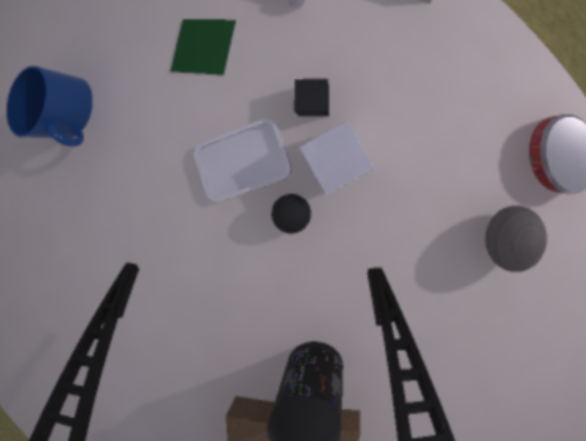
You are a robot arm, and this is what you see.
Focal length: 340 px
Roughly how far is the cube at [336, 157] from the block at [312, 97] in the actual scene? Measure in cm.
About 6.4 cm apart.
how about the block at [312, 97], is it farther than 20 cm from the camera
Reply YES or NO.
YES
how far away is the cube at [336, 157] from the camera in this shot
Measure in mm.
Approximately 294 mm.
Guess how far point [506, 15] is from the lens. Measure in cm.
Looks like 28.8 cm.
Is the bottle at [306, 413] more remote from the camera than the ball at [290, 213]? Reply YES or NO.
NO
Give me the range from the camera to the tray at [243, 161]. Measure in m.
About 0.353 m.
